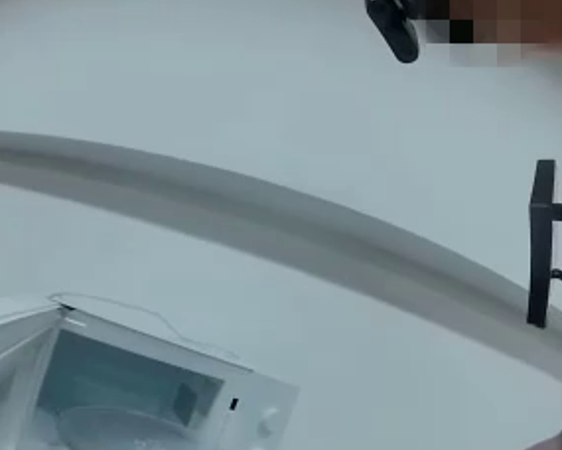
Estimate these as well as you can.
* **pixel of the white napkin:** white napkin not found
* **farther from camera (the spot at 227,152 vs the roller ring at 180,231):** no roller ring visible
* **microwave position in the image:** 231,381
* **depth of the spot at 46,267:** 811 mm
